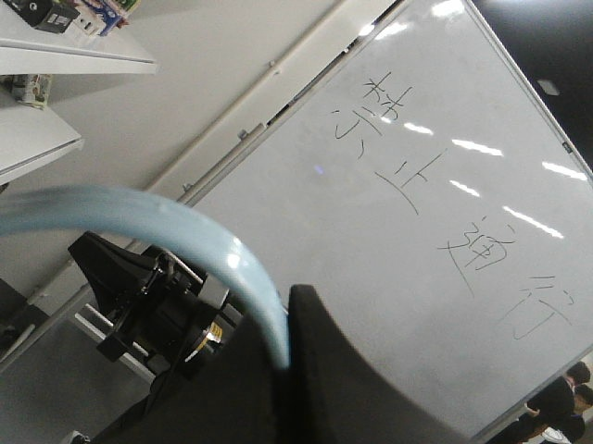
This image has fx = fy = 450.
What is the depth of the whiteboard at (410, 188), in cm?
123.1
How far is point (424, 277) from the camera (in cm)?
122.6
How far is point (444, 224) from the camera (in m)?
1.197
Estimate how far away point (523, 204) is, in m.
1.187
